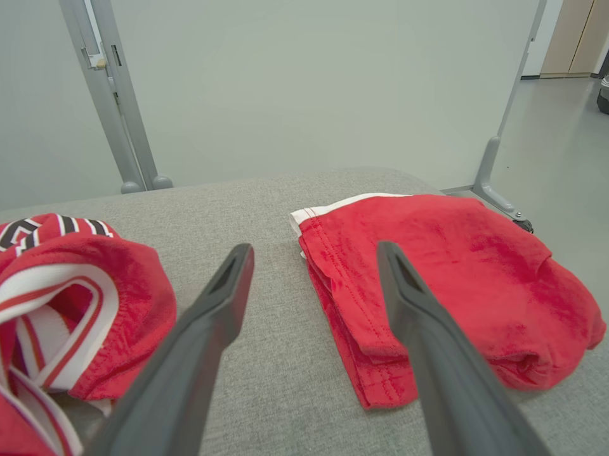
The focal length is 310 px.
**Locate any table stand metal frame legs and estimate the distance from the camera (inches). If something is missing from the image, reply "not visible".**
<107, 95>, 21.3 in

